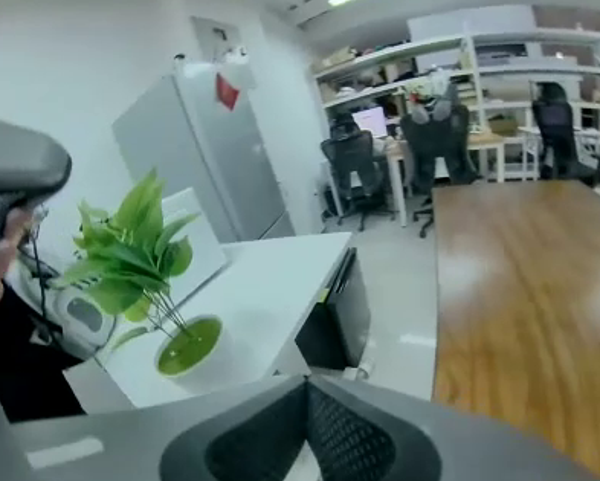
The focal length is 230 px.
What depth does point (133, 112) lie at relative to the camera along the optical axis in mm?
860

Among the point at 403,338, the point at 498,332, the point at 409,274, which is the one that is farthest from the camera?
the point at 409,274

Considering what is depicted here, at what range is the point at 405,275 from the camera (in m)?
1.571

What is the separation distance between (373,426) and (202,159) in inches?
39.62

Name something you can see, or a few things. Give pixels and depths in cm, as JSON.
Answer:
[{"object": "plant", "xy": [136, 254], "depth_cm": 23.4}]

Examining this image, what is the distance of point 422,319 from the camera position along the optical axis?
1.185 meters

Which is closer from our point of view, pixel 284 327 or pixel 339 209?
pixel 284 327

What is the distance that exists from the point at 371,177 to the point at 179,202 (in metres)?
2.025

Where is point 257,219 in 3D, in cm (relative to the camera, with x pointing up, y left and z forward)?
(10.7, 21.1, 113.1)

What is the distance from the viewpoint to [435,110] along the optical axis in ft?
4.296

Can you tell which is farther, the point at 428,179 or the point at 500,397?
the point at 428,179

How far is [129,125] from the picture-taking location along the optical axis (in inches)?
35.20

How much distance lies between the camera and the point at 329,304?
2.786 ft

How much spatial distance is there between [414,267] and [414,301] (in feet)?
1.159

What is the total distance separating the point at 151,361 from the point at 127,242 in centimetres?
33.9

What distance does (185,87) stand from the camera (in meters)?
0.772

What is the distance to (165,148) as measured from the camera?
89.9 cm

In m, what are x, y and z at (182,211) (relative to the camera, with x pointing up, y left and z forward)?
(0.080, 0.312, 0.579)
